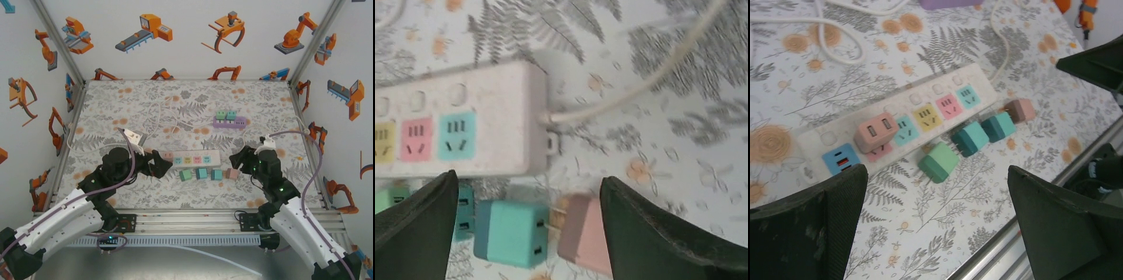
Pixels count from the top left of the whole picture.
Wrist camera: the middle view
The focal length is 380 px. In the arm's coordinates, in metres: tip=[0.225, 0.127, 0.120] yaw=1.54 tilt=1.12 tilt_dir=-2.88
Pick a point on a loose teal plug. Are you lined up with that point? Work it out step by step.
Loose teal plug: at (510, 232)
Going straight down, the gripper lands at: (616, 189)
Error right in the image ≈ -0.064 m
Error up in the image ≈ -0.029 m
Image right, in the arm's axes = (cos(yaw), sin(yaw)) = (cos(1.54), sin(1.54)) = (0.031, 1.000)
Image up, in the arm's axes = (-sin(yaw), cos(yaw)) = (-1.000, 0.031)
Move = error right · image right + error up · image up = -0.064 · (0.031, 1.000) + (-0.029) · (-1.000, 0.031) = (0.027, -0.065) m
New position = tip + move = (0.225, 0.127) + (0.027, -0.065) = (0.252, 0.062) m
Distance to move = √(0.027² + (-0.065)²) = 0.070 m
Lined up (within 0.02 m)? 0.070 ≥ 0.02, so no
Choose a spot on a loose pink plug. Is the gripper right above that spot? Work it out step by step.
Loose pink plug: at (583, 234)
Going straight down, the gripper lands at: (616, 189)
Error right in the image ≈ -0.012 m
Error up in the image ≈ -0.027 m
Image right, in the arm's axes = (cos(yaw), sin(yaw)) = (cos(1.54), sin(1.54)) = (0.031, 1.000)
Image up, in the arm's axes = (-sin(yaw), cos(yaw)) = (-1.000, 0.031)
Move = error right · image right + error up · image up = -0.012 · (0.031, 1.000) + (-0.027) · (-1.000, 0.031) = (0.027, -0.013) m
New position = tip + move = (0.225, 0.127) + (0.027, -0.013) = (0.252, 0.114) m
Distance to move = √(0.027² + (-0.013)²) = 0.030 m
Lined up (within 0.02 m)? 0.030 ≥ 0.02, so no
